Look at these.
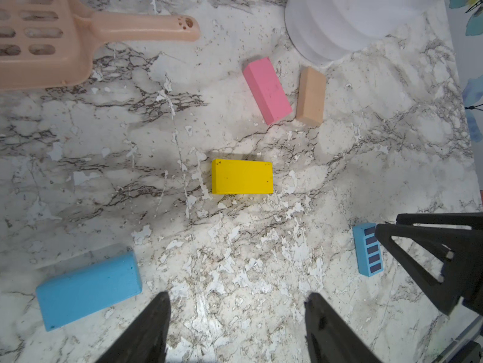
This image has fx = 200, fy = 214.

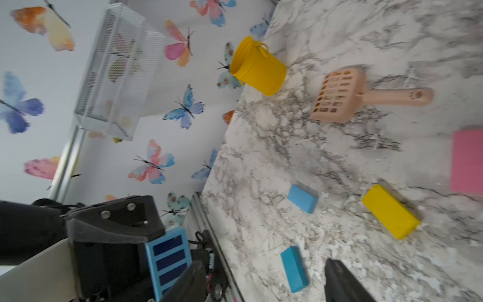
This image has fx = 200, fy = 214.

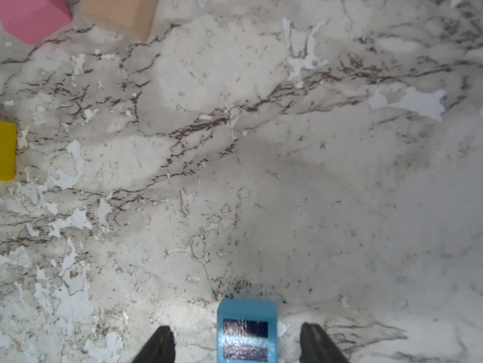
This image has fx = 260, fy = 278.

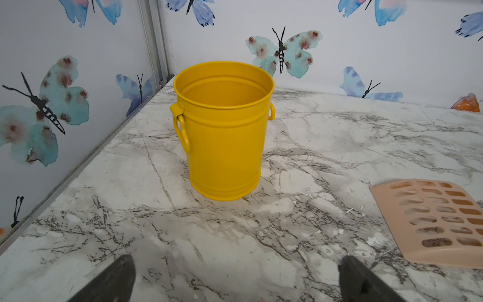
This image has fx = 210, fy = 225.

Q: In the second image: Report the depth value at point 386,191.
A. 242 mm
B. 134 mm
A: A.
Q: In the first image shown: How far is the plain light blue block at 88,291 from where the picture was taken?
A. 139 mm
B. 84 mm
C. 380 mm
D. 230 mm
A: A.
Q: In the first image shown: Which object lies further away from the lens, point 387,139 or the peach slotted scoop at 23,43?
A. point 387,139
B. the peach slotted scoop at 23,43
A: A.
